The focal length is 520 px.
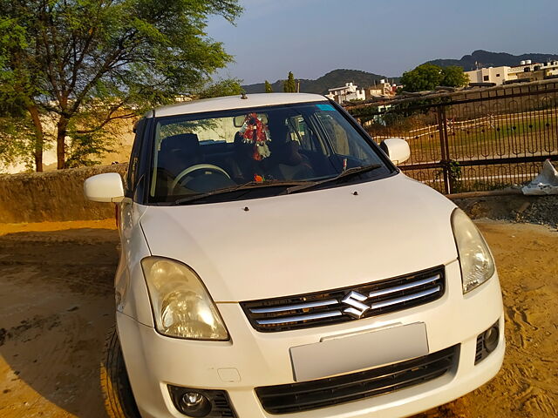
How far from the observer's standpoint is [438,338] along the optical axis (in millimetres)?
2039

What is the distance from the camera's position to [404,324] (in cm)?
201

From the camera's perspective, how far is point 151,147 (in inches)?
126

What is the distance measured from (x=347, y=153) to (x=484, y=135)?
498cm

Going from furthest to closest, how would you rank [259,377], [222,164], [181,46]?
[181,46], [222,164], [259,377]

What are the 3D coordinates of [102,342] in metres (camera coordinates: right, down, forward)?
(-1.31, 0.99, 3.83)

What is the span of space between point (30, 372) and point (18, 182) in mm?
7446

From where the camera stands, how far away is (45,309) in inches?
186

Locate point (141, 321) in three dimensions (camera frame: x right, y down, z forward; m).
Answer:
(-0.55, 0.46, 2.08)

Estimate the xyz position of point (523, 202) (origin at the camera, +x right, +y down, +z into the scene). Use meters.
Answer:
(3.09, -0.08, 6.52)

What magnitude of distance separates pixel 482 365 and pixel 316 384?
74 centimetres

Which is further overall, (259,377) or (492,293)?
(492,293)

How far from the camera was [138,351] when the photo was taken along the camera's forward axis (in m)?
2.07

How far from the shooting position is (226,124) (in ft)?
11.6

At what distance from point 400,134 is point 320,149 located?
511 centimetres

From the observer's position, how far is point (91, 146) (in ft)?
39.5

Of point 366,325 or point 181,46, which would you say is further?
point 181,46

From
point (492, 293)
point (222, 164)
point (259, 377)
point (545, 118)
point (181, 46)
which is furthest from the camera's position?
point (181, 46)

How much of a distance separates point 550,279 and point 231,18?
10.1 meters

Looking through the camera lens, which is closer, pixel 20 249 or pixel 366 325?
pixel 366 325

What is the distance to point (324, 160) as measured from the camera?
3.27 m

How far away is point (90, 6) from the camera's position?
10.3 meters

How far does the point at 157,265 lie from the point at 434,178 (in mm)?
6320
